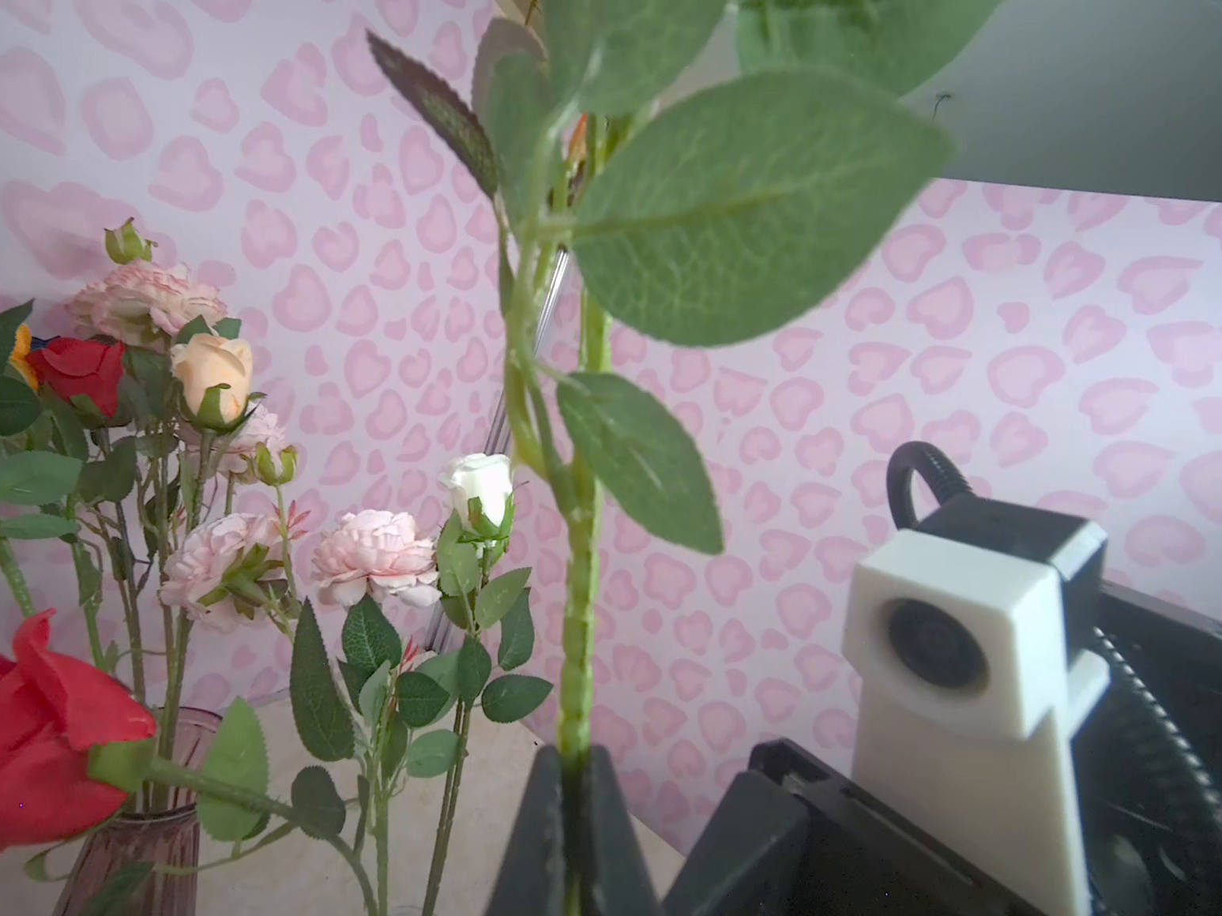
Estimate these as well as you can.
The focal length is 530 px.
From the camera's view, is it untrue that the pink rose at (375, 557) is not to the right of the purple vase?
yes
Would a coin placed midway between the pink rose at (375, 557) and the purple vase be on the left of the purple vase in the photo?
no
